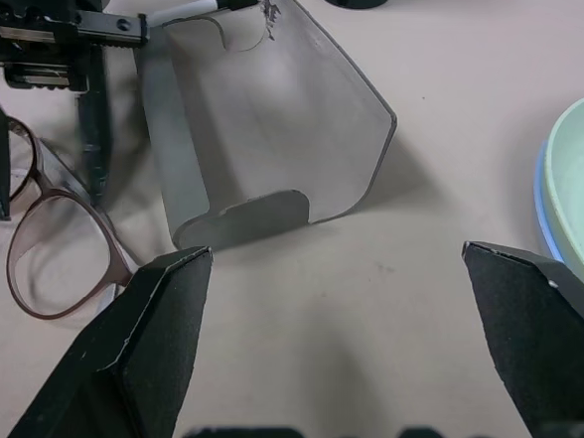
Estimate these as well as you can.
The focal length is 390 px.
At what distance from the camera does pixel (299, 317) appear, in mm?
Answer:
Roughly 148 mm from the viewpoint.
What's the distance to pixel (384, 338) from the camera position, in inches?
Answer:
It's 5.6 in away.
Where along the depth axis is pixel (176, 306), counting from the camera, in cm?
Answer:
7.9 cm, roughly.
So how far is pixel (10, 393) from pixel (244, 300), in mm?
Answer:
Just about 88 mm.
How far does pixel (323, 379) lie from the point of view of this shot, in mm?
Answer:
It's 134 mm away.
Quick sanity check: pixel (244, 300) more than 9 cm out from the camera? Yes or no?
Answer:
yes
